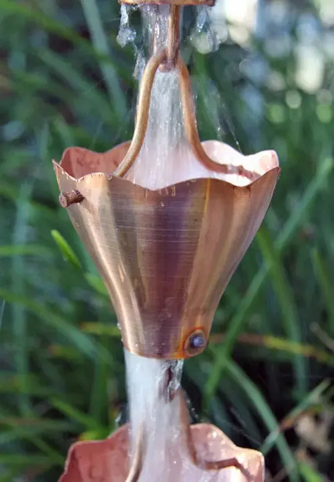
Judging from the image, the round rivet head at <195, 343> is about 0.012 metres long.
